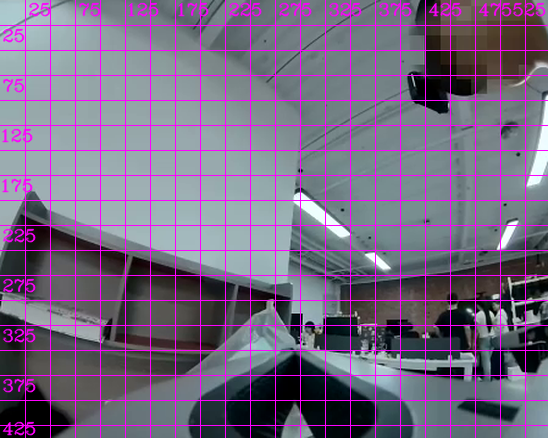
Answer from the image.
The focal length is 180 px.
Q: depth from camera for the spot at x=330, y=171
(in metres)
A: 2.30
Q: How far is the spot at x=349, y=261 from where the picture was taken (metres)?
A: 4.68
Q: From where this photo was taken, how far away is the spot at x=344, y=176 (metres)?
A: 2.33
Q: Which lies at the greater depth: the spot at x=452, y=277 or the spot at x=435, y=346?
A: spot at x=452, y=277
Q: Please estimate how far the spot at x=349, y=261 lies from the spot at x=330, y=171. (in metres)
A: 3.26
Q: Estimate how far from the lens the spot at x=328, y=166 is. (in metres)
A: 2.24
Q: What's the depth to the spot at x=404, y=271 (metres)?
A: 4.22
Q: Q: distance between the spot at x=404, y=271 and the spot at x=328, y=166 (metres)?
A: 4.10
